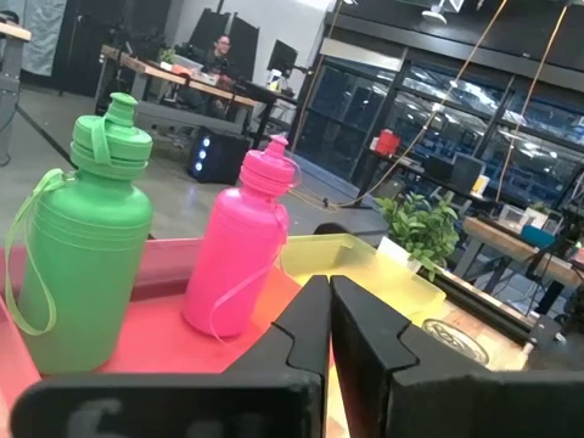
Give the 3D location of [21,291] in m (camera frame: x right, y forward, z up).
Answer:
(-0.189, 0.274, -0.050)

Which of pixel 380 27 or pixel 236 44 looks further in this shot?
pixel 380 27

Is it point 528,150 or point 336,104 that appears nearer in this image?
point 528,150

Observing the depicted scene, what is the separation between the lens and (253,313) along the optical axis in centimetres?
43.7

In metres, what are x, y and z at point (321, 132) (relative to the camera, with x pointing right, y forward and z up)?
(0.421, 5.571, 1.227)

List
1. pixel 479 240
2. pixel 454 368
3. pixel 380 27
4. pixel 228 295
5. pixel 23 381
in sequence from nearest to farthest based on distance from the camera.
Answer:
1. pixel 454 368
2. pixel 23 381
3. pixel 228 295
4. pixel 479 240
5. pixel 380 27

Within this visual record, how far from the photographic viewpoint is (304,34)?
202.34 inches

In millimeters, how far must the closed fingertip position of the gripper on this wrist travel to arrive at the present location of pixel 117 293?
219

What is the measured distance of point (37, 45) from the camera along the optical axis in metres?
3.802

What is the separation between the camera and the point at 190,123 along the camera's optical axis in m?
3.518

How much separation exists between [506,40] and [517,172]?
143.8cm

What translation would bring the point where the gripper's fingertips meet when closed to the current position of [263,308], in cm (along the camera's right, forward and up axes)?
(-4.3, 32.8, -7.9)

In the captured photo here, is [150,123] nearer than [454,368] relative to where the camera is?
No

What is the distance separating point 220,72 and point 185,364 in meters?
3.548

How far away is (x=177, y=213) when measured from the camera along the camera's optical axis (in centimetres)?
292.1

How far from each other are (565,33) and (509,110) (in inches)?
33.41

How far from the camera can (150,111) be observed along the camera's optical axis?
3.273 m

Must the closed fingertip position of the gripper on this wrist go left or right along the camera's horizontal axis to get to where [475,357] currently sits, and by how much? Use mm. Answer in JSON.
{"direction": "right", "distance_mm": 208}

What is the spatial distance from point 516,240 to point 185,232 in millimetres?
1976

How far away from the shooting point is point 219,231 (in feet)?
1.181

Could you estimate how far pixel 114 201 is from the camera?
0.832ft

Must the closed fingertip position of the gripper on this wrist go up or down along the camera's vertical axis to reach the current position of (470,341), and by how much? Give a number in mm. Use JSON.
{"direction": "down", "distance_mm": 139}

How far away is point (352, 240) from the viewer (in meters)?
0.656

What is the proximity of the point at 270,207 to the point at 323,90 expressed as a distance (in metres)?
5.514

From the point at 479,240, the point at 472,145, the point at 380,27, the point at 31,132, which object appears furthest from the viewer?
the point at 380,27

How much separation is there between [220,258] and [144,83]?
11.247 feet

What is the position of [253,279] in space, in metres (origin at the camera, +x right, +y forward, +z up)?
(-0.036, 0.371, -0.057)
